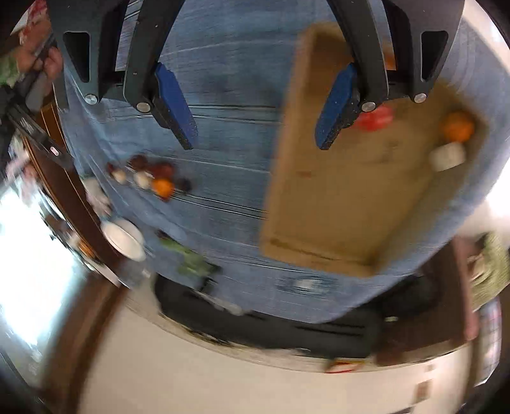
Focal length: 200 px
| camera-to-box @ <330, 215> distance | 25.4 cm |
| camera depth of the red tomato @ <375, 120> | 13.4 cm |
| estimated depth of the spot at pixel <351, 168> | 19.8 cm |
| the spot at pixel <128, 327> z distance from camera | 112.5 cm |
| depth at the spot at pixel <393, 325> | 101.0 cm |
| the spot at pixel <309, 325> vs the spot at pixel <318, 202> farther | The spot at pixel <309, 325> |
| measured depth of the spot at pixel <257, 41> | 13.9 cm |
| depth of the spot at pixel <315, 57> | 13.5 cm |
